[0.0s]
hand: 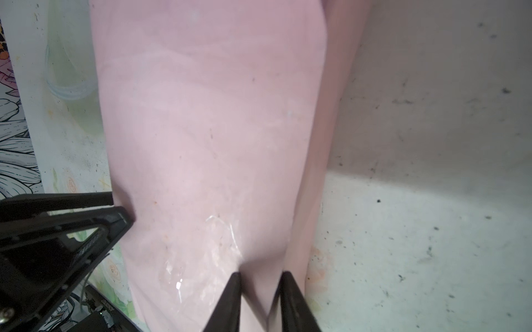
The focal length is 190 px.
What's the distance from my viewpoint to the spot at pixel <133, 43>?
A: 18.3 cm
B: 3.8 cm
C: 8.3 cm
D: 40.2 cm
C: 8.3 cm
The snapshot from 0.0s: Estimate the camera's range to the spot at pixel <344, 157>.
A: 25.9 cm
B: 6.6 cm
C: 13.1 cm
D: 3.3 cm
C: 13.1 cm
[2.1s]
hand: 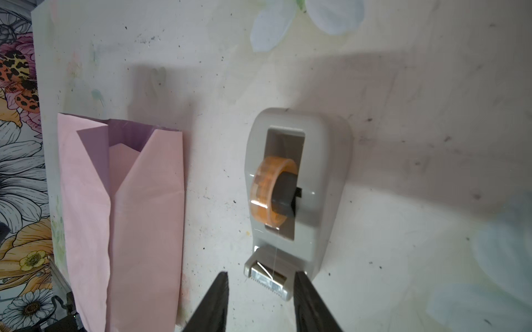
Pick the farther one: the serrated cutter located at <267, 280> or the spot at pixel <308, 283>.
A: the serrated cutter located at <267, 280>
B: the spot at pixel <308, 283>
A: the serrated cutter located at <267, 280>
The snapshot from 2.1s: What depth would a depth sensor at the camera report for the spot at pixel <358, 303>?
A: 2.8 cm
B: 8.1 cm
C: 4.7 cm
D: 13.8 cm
D: 13.8 cm
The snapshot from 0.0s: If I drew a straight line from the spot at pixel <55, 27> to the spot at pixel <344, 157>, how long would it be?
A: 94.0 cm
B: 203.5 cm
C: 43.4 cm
C: 43.4 cm
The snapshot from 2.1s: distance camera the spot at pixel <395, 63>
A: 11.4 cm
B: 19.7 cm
A: 11.4 cm
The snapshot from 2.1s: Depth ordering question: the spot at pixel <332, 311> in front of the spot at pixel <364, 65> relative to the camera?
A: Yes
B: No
B: No
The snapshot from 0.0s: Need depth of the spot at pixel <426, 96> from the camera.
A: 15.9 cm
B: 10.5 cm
B: 10.5 cm
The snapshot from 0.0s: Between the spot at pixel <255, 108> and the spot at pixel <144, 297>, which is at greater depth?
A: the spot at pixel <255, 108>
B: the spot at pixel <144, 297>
B: the spot at pixel <144, 297>
